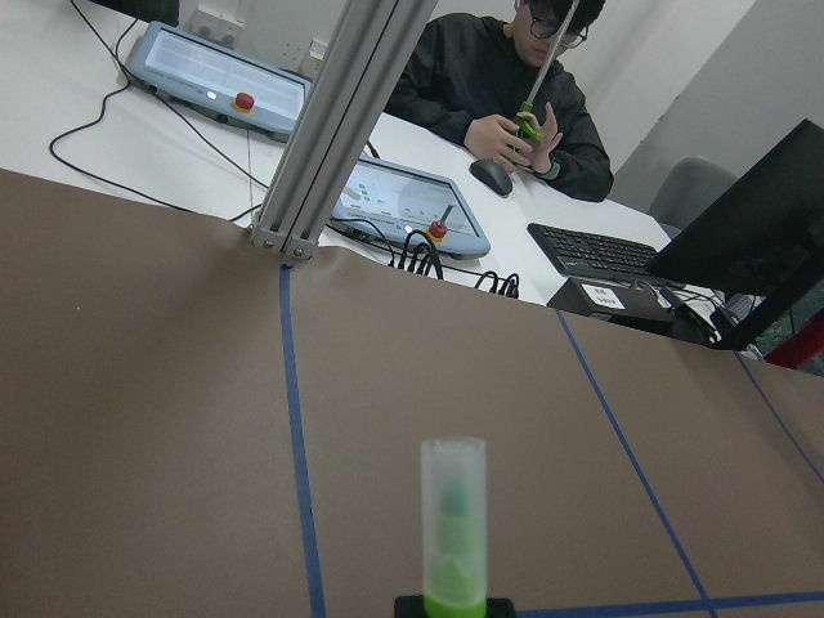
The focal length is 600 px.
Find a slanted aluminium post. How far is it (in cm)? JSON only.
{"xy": [376, 35], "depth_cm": 49.5}
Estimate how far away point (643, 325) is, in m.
1.046
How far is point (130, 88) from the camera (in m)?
0.896
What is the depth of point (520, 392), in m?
0.644
